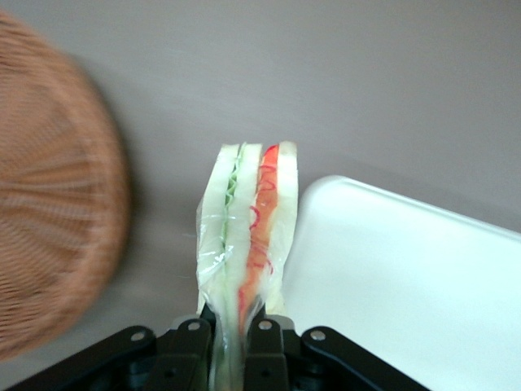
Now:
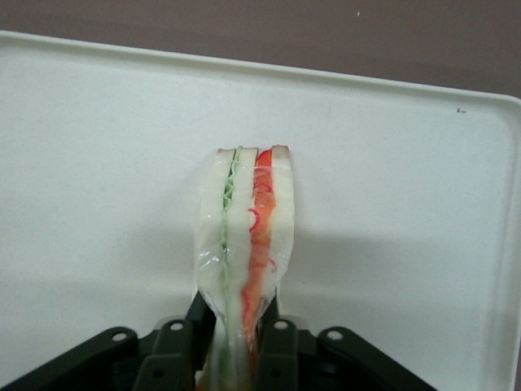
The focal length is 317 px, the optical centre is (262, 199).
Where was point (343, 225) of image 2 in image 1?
[502, 322]
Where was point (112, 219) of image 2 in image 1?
[367, 292]
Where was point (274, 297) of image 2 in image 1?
on the gripper
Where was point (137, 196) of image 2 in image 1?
[386, 282]
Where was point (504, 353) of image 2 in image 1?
out of view
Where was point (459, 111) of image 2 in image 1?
out of view
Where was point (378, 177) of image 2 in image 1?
out of view
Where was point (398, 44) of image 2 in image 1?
out of view
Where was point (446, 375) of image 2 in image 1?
out of view
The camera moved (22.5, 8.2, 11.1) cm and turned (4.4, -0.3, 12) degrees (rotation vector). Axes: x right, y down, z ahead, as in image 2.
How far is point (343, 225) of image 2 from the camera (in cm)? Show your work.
Match in image 1: (502, 322)
Lens distortion: small
With the camera's turn undone = (502, 322) rotated by (-4.4, 0.3, -12) degrees = (535, 296)
Disparity in x = 535 − 343 = 192 px
Pixels from centre = 535 − 262 = 273 px
Depth = (focal length × move right − pixels from centre × move ahead) / disparity = (317 × 22.5 − 273 × 11.1) / 192 = (7132.5 − 3030.3) / 192 = 4102.2 / 192 = 21.4 cm
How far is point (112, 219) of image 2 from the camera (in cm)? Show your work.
Match in image 1: (367, 292)
Lens distortion: small
With the camera's turn undone = (367, 292) rotated by (-4.4, 0.3, -12) degrees = (391, 294)
Disparity in x = 391 − 112 = 279 px
Pixels from centre = 391 − 262 = 129 px
Depth = (focal length × move right − pixels from centre × move ahead) / disparity = (317 × 22.5 − 129 × 11.1) / 279 = (7132.5 − 1431.9) / 279 = 5700.6 / 279 = 20.4 cm
